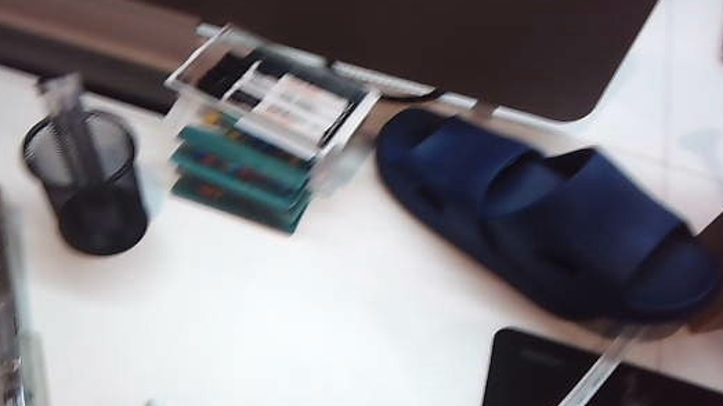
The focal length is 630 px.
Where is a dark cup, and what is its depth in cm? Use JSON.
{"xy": [100, 210], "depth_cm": 52.8}
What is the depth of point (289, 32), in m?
0.682
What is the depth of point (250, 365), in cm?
52.4
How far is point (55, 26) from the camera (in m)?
0.726
